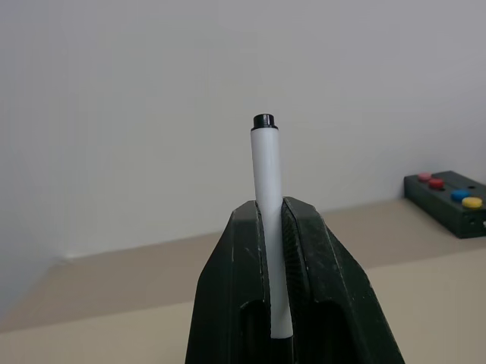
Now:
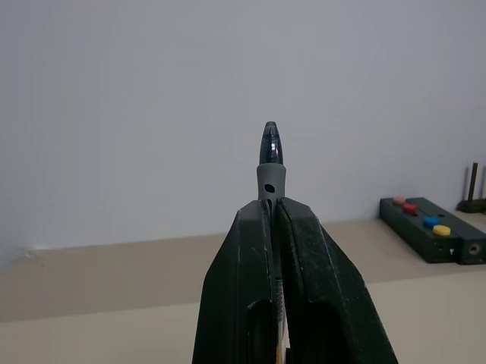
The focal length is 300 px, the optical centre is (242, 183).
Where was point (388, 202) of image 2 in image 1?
[413, 180]
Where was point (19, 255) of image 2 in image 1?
[53, 263]
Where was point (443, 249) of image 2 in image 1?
[475, 223]
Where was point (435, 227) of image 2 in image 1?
[464, 200]
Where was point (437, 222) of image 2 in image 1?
[466, 195]
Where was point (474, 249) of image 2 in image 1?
out of view
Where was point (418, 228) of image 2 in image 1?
[445, 203]
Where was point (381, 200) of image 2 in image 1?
[405, 178]
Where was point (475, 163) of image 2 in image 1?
out of view
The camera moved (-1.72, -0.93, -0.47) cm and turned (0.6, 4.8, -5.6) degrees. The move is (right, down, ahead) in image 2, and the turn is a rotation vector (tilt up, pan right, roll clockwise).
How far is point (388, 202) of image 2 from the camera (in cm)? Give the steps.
Match in image 1: (413, 180)
Lens distortion: small
Without the rotation = (413, 180) rotated by (-0.6, -4.8, 5.6) degrees = (381, 198)
Parallax in x = 381 - 388 = -7 px, too small to triangulate
Depth: about 56.5 cm
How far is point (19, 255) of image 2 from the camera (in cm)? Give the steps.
Match in image 1: (53, 263)
Lens distortion: too large to triangulate
Depth: about 53.3 cm
